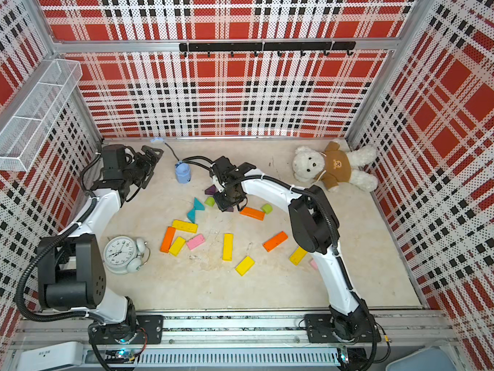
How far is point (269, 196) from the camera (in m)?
0.655
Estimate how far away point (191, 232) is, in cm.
93.9
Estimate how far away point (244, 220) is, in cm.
97.8
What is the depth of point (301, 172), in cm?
105.8
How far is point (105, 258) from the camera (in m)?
0.837
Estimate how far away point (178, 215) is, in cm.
98.2
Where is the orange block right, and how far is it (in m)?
(271, 243), 0.908 m
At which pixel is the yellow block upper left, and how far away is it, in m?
(189, 227), 0.942 m
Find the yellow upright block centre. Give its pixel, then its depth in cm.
(228, 254), 88.2 cm
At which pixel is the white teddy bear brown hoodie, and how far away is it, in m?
(310, 165), 1.029 m
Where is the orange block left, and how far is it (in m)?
(169, 234), 0.935 m
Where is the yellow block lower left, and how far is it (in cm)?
(179, 243), 90.9 cm
